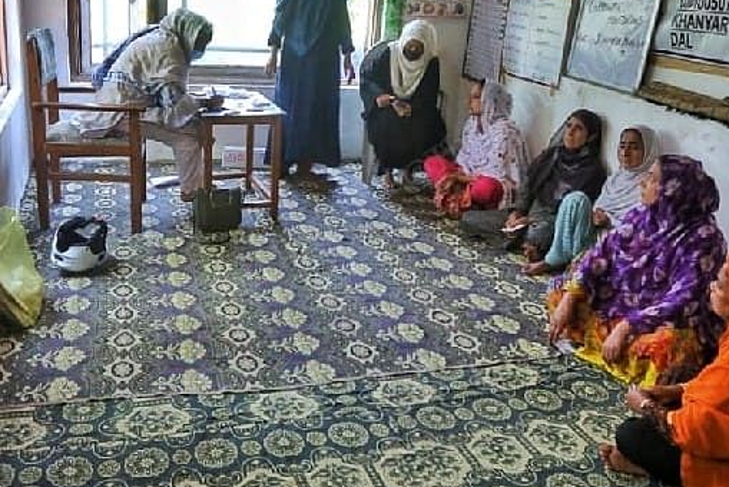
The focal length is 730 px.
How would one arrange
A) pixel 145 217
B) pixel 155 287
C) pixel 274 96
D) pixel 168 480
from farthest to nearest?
1. pixel 274 96
2. pixel 145 217
3. pixel 155 287
4. pixel 168 480

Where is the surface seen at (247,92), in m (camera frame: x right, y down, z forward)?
(-0.66, -0.85, 4.04)

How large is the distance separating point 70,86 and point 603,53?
287 centimetres

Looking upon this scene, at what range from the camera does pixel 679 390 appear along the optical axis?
2127 millimetres

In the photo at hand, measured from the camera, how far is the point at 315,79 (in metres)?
4.44

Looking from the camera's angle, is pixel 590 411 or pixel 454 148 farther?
pixel 454 148

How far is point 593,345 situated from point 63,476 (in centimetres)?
187

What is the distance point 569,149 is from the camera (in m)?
3.72

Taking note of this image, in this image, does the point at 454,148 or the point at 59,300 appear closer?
the point at 59,300

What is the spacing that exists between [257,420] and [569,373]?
1141mm

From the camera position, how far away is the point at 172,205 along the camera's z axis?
3.92m

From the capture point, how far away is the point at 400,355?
2674 millimetres

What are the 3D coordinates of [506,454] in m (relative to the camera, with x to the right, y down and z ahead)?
(0.41, 0.61, 2.17)

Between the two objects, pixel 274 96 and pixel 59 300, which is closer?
pixel 59 300

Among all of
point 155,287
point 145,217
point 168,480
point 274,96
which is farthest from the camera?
point 274,96

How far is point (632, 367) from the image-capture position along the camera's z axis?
2.61 meters

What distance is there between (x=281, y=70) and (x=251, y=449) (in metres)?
2.90

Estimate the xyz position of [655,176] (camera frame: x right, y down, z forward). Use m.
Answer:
(1.08, -0.25, 2.75)

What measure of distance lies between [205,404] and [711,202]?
6.30ft

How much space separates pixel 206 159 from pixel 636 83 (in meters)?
2.13

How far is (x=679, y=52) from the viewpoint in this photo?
10.7 feet

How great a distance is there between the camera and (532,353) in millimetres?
2780

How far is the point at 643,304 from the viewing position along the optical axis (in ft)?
8.93
